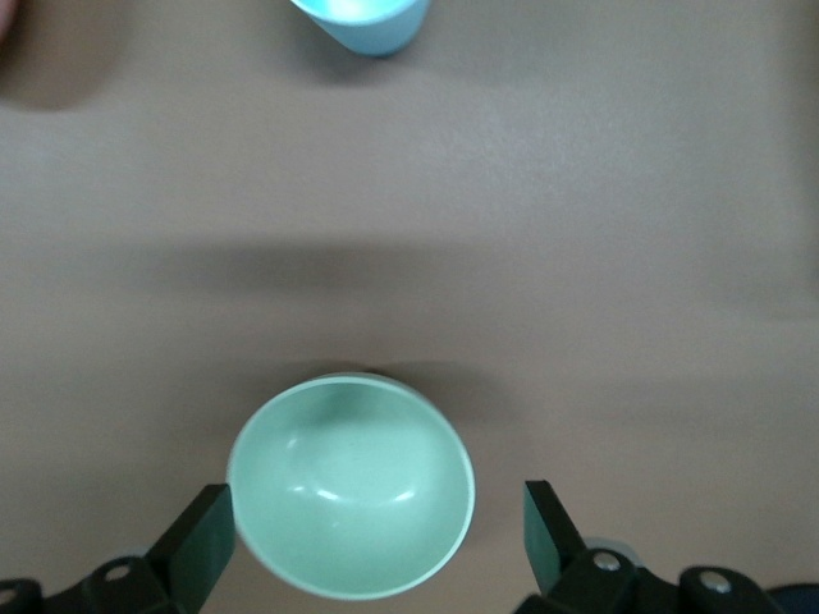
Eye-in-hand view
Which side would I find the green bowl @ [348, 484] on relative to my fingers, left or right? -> Left.
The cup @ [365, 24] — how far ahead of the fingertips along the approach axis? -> 6.0 centimeters.
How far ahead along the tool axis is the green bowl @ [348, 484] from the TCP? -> 14.6 centimeters.
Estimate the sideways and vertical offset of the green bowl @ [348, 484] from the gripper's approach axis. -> 2.9 centimeters to the left and 7.0 centimeters down.
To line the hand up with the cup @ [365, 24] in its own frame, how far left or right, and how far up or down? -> 0.8 centimeters to the left and 17.2 centimeters up.
